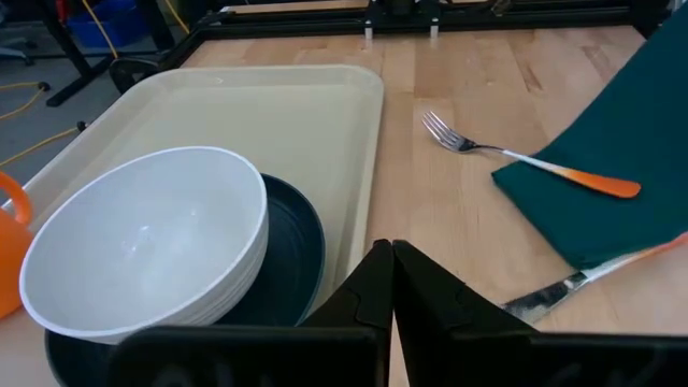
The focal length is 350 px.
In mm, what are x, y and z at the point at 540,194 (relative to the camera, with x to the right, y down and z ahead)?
(175, -3, 314)

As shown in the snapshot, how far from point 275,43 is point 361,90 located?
8.94 inches

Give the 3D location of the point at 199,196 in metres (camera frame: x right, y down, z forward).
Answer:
(-0.118, -0.001, 0.276)

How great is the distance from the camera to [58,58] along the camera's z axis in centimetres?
242.5

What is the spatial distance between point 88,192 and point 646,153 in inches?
17.87

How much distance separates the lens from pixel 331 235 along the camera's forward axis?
30.4 centimetres

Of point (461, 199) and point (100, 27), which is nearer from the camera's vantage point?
point (461, 199)

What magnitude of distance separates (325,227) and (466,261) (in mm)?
121

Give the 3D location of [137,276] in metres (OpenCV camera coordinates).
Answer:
(-0.153, 0.058, 0.251)

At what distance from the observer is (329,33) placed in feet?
1.911

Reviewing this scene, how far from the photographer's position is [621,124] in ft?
1.053

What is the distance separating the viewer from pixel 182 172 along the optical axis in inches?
10.61

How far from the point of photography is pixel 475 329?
0.185 feet

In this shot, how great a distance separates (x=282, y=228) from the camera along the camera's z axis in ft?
0.942

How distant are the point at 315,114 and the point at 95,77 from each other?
246.9 centimetres

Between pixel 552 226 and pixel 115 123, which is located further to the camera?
pixel 115 123

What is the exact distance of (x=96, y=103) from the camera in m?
1.988

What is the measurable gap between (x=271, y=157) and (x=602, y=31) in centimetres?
53.8

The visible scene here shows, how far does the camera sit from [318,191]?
0.339 meters

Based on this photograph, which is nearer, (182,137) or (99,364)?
(99,364)

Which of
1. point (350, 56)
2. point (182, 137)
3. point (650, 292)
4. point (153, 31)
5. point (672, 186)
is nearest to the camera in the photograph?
point (650, 292)

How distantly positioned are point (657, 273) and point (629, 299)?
0.036 m

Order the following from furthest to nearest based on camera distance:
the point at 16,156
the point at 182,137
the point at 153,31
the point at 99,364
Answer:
the point at 153,31
the point at 16,156
the point at 182,137
the point at 99,364
